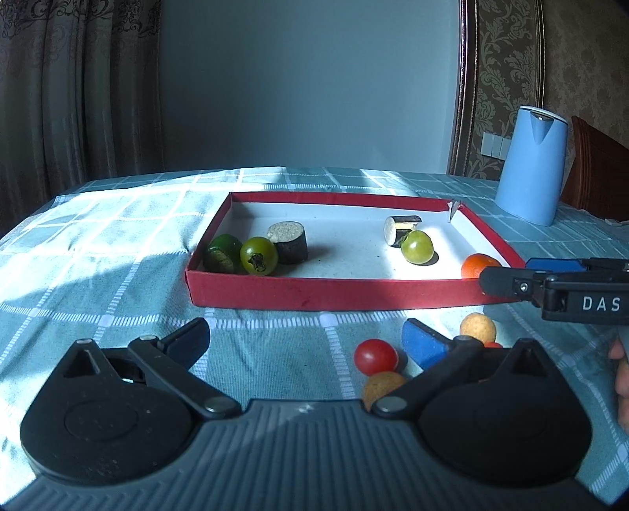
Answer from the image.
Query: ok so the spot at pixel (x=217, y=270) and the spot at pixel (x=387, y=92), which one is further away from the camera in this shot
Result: The spot at pixel (x=387, y=92)
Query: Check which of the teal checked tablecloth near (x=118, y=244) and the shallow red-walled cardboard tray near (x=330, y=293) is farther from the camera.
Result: The teal checked tablecloth
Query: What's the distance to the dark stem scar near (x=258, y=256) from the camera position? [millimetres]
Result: 239 millimetres
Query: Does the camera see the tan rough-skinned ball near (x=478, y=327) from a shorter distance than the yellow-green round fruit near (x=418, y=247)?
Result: Yes
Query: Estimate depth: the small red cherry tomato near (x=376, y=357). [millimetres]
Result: 163 millimetres
